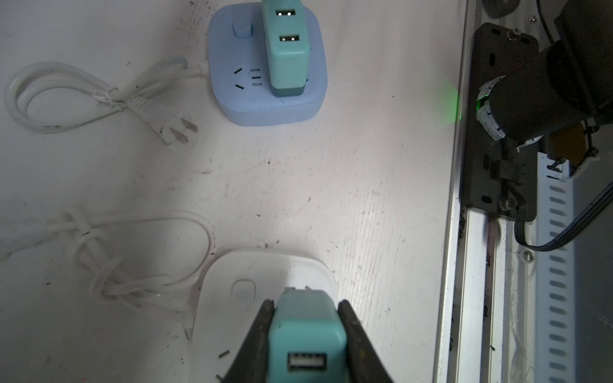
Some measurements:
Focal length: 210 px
Prompt: What distance separates the white socket near x=283, y=265 from the camera? Answer in a sentence.
Response: The distance from the camera to the white socket near x=283, y=265 is 15.6 cm.

Prompt: Between point x=49, y=172 and the teal plug near x=306, y=334, what's closest to the camera? Answer in a sentence.
Response: Between the teal plug near x=306, y=334 and point x=49, y=172, the nearer to the camera turns out to be the teal plug near x=306, y=334.

Prompt: What's the depth of point x=380, y=199 in this frame? Tell me briefly.
Response: The z-distance from the camera to point x=380, y=199 is 20.3 cm.

Prompt: Distance between the teal plug near x=306, y=334 and point x=198, y=243 please
Tell me briefly.
Response: Straight-line distance, the teal plug near x=306, y=334 to point x=198, y=243: 14.4 cm.

Prompt: What's the distance between the white socket near x=283, y=265 and point x=55, y=330? Answer in a sentence.
Response: Taking depth into account, the white socket near x=283, y=265 and point x=55, y=330 are 17.7 cm apart.

Prompt: Tell me how far it is between point x=380, y=199 and point x=317, y=217. Tell me briefly.
Response: distance from point x=380, y=199 to point x=317, y=217 is roughly 6.2 cm

Prompt: How much distance separates the camera from point x=175, y=63? Tell me briefly.
Response: The camera is separated from point x=175, y=63 by 20.5 cm.

